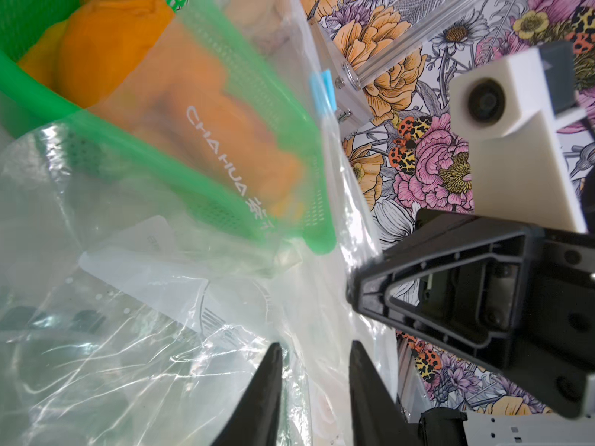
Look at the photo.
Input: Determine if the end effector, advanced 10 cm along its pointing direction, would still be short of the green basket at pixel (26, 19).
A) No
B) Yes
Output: B) Yes
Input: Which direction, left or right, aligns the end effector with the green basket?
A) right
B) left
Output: B) left
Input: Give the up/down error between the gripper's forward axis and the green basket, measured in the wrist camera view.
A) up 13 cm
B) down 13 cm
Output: A) up 13 cm
